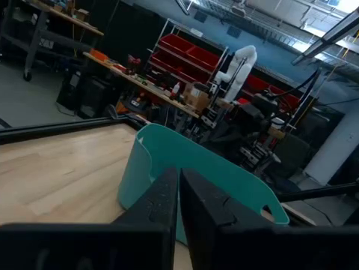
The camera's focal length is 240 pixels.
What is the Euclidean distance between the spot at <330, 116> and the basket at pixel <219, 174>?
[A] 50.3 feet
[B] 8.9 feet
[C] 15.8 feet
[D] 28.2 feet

C

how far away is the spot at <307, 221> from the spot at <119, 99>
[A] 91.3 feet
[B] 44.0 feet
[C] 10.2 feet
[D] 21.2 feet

C

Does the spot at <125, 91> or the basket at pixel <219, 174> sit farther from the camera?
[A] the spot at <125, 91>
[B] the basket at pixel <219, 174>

A

